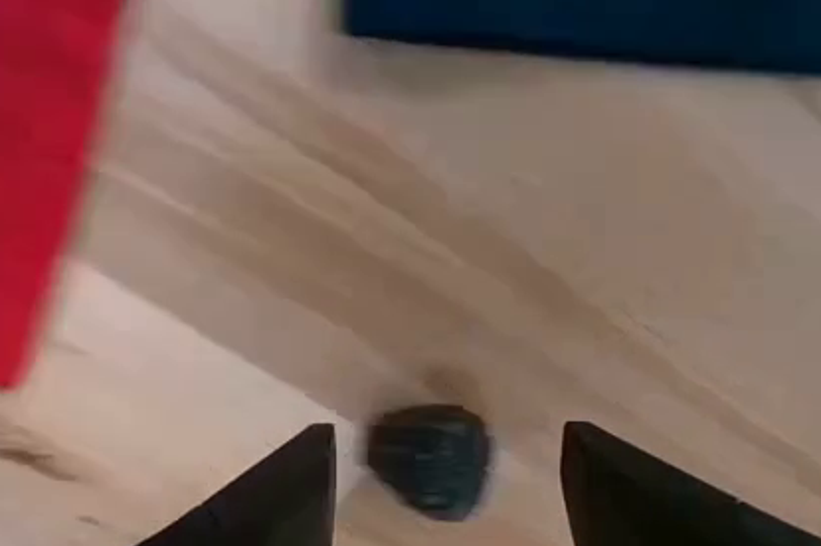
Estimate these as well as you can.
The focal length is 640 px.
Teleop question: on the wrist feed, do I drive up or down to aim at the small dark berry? down
